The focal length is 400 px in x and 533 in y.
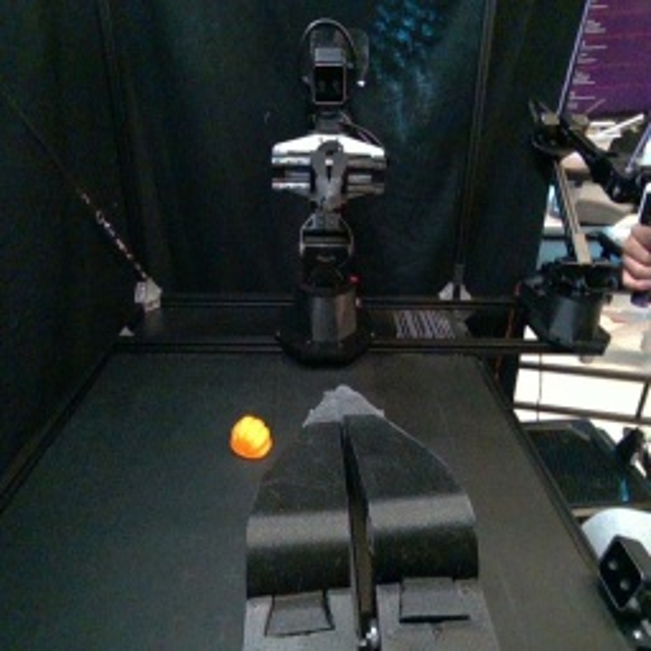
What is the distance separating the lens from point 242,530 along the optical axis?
53.3 cm

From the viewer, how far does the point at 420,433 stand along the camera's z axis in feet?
2.247

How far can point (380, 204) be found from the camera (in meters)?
1.053

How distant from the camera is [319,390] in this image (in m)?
0.765

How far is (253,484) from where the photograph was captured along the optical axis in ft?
1.949

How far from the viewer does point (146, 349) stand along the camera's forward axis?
2.962 feet
